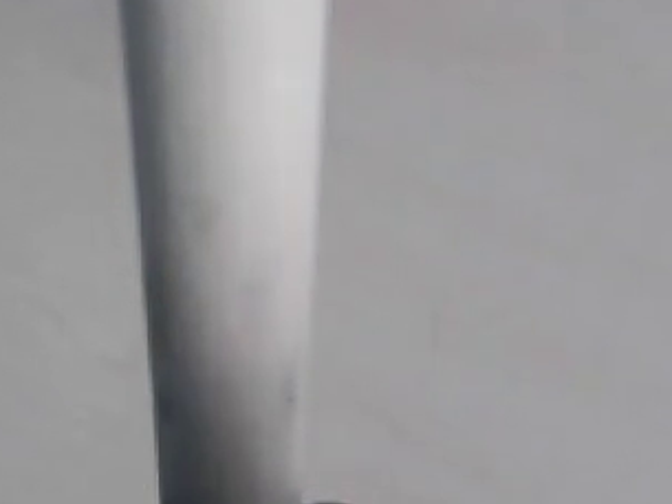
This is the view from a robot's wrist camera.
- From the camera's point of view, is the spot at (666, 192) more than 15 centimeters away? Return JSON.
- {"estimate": true}
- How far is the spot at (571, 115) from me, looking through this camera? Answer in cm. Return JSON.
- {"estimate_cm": 33.1}
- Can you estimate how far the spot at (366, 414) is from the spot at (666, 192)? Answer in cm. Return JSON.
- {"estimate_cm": 10.8}
